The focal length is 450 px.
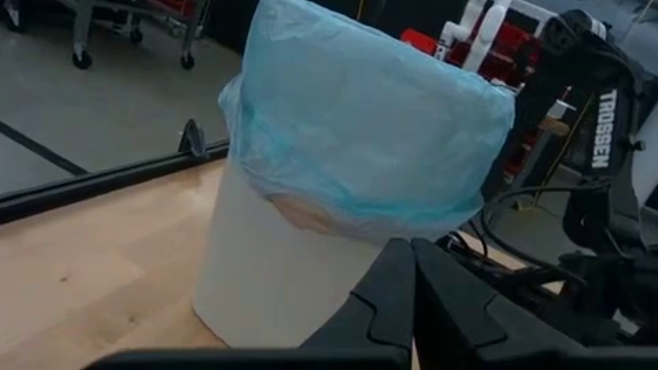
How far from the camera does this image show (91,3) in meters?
3.202

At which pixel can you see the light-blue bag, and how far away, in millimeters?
(372, 111), 273 millimeters

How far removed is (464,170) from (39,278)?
0.359m

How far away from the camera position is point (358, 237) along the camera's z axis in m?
0.314

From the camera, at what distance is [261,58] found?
0.300m

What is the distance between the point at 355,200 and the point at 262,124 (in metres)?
0.079

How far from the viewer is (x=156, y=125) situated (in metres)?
2.787

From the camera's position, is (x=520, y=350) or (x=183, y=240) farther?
(x=183, y=240)

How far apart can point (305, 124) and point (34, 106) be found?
8.712ft

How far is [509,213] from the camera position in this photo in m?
3.668

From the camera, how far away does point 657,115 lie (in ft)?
14.755

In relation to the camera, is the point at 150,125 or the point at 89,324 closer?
the point at 89,324

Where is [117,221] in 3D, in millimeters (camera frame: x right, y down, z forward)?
(-225, 39, 499)

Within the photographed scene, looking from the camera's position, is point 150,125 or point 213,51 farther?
point 213,51

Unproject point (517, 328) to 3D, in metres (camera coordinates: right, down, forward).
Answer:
(0.027, 0.021, 0.061)

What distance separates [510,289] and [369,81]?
0.535 metres

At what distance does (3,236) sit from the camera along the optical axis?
42.4 cm

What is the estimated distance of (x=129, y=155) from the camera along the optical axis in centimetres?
234.9
